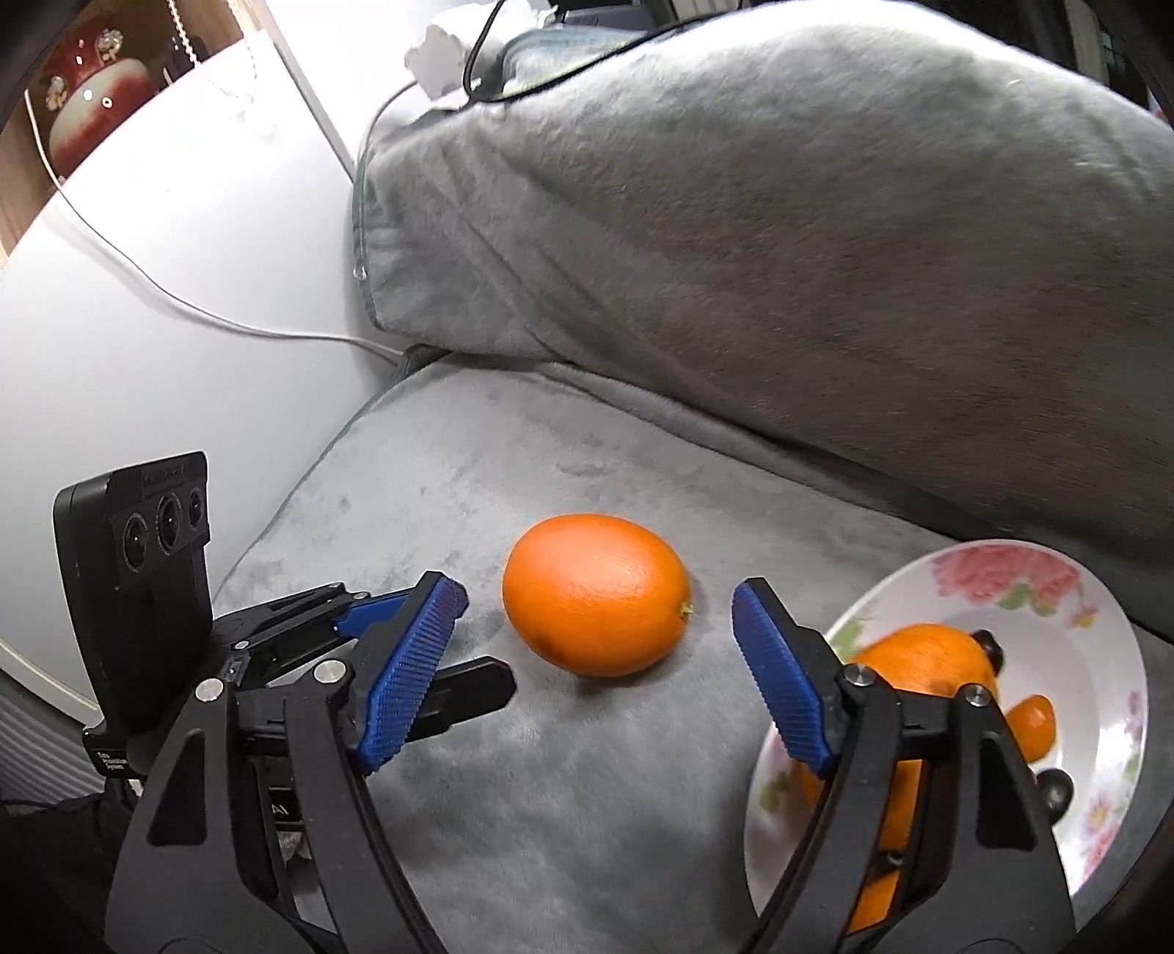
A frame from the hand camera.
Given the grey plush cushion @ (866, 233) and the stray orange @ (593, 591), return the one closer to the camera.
grey plush cushion
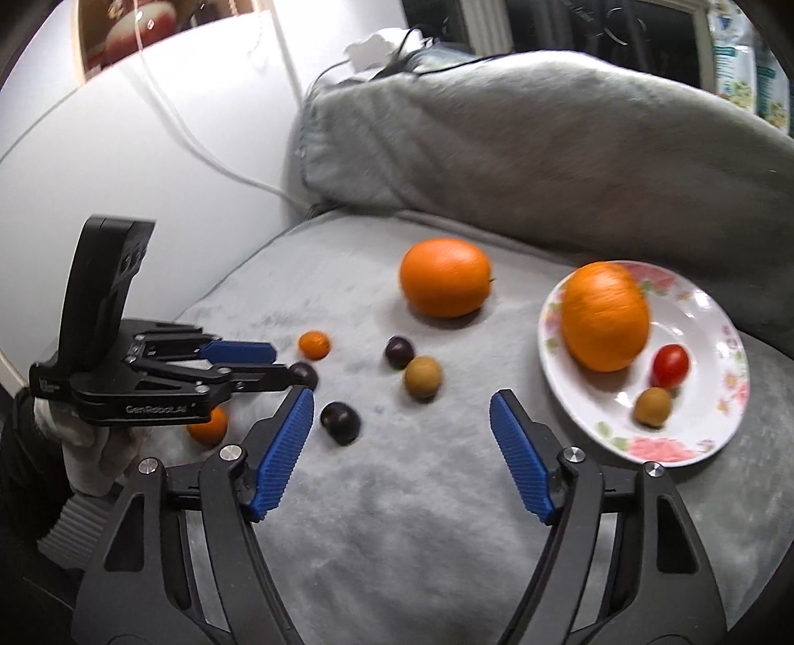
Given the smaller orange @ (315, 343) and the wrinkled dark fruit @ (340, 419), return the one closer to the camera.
wrinkled dark fruit
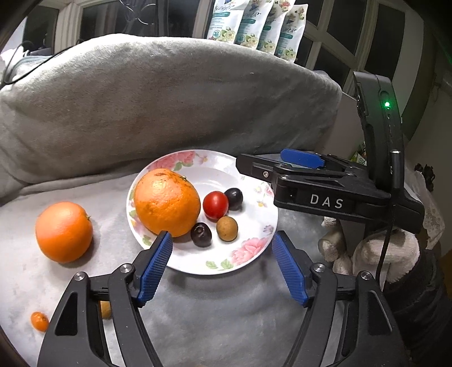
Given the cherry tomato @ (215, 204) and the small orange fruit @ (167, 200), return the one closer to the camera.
small orange fruit
